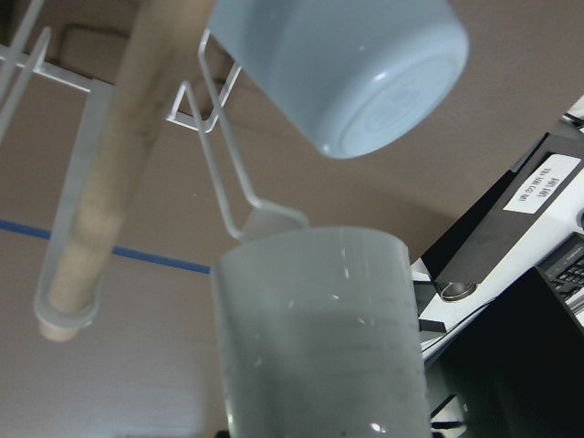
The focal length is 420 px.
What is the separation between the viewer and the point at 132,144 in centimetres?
10.3

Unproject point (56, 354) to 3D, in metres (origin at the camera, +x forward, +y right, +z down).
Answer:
(0.438, -0.247, 0.143)

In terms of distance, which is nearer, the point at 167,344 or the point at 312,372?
the point at 312,372

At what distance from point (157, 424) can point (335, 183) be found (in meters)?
0.458

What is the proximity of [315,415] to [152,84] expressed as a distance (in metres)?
0.086

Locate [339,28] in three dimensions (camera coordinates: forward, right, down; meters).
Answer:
(0.113, 0.012, -0.050)

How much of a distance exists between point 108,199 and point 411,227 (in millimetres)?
347

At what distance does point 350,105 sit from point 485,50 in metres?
0.236

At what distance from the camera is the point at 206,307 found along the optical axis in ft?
1.433

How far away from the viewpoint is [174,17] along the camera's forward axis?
0.281 feet

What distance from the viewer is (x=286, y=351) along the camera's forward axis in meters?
0.105

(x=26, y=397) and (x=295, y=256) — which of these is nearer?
(x=295, y=256)

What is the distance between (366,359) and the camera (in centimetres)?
10.6

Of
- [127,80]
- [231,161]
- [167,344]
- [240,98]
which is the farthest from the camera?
[167,344]

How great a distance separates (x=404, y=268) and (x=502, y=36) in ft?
0.814

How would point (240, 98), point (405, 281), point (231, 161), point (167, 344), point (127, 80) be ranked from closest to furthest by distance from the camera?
point (127, 80) → point (405, 281) → point (240, 98) → point (231, 161) → point (167, 344)

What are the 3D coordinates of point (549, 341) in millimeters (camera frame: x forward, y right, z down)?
(418, 255, 123)

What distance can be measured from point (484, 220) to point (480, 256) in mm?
71

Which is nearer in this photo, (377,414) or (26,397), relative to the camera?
(377,414)

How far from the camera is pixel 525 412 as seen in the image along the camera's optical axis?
0.426 meters

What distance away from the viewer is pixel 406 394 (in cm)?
11.1

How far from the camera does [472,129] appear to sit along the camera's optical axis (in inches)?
13.65

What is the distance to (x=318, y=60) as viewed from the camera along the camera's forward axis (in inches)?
4.62
